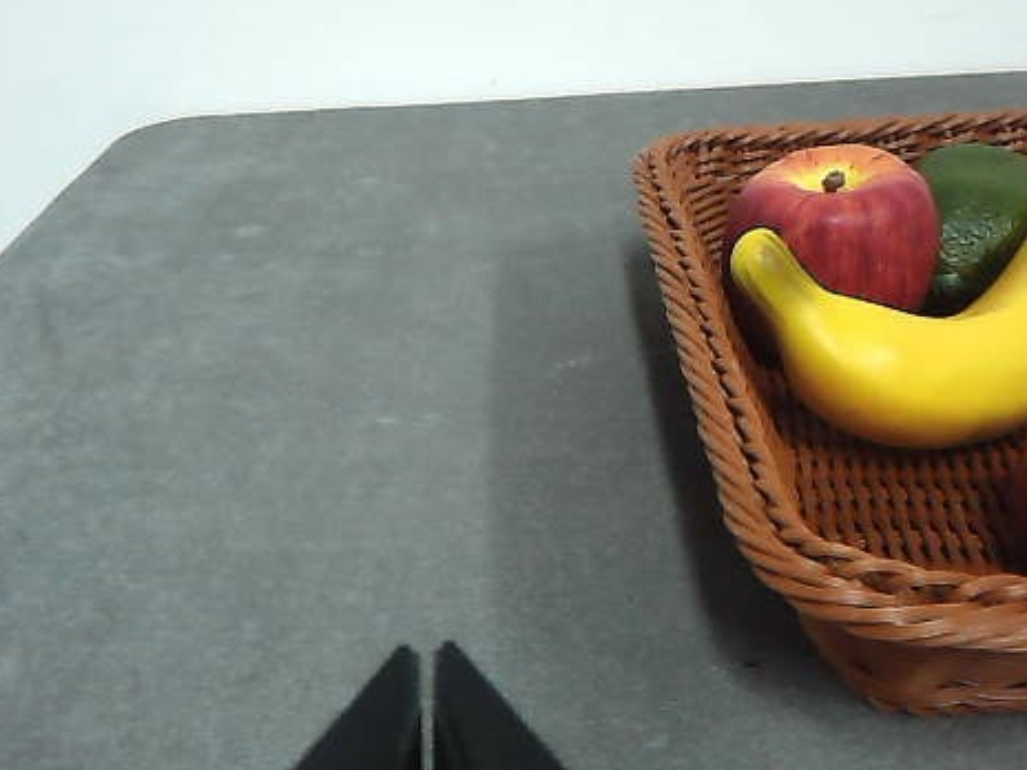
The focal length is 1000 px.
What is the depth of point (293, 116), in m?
0.715
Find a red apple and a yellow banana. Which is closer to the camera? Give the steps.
Red apple: pixel (851, 209), depth ≈ 32.1 cm
Yellow banana: pixel (901, 377), depth ≈ 28.4 cm
Comparison: 28.4 < 32.1
Closer: yellow banana
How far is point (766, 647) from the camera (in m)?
0.271
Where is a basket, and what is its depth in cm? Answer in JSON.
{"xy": [846, 492], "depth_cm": 30.7}
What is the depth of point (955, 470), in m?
0.311
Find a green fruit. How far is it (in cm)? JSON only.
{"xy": [990, 193], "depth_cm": 35.7}
